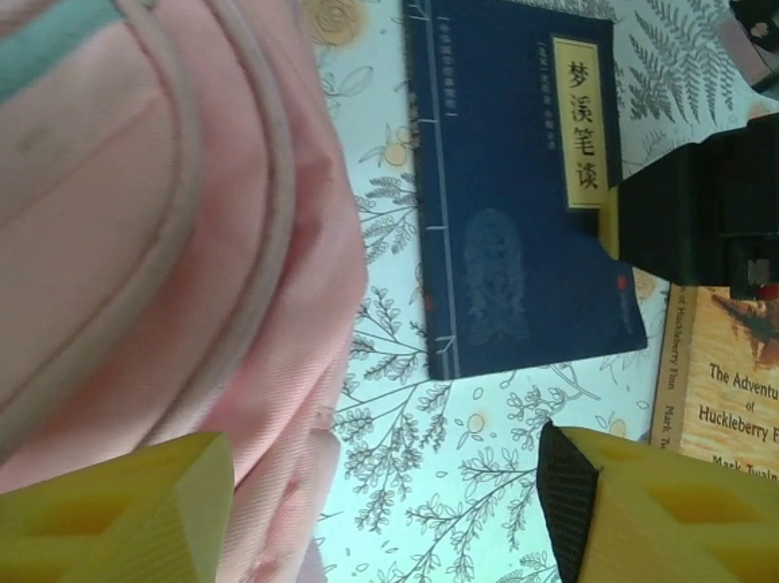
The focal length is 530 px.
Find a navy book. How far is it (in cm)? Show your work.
Position in the image: (516, 138)
Endpoints: (511, 3), (538, 364)
Apparent size = sqrt((538 - 511)^2 + (364 - 3)^2) = 362 px
Physical size ≈ 18.5 cm
Depth = focal length * physical size / apparent size = 530 * 18.5 / 362 = 27.1 cm
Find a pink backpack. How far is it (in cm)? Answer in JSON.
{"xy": [154, 267], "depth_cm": 11.2}
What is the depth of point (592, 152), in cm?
28.2
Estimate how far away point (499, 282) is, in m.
0.251
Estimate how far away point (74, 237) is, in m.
0.106
